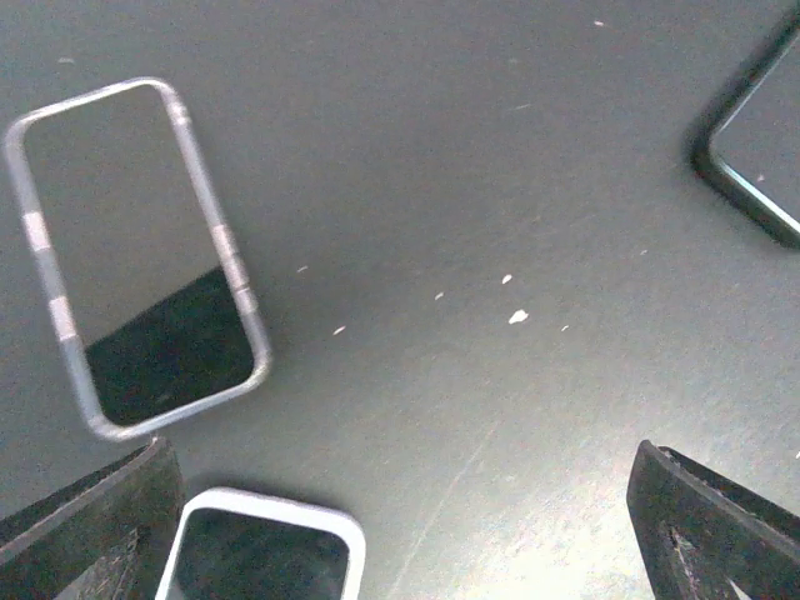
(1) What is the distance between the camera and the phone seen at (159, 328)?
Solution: 20.9 cm
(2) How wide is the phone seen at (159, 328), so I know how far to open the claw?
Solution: 8.3 cm
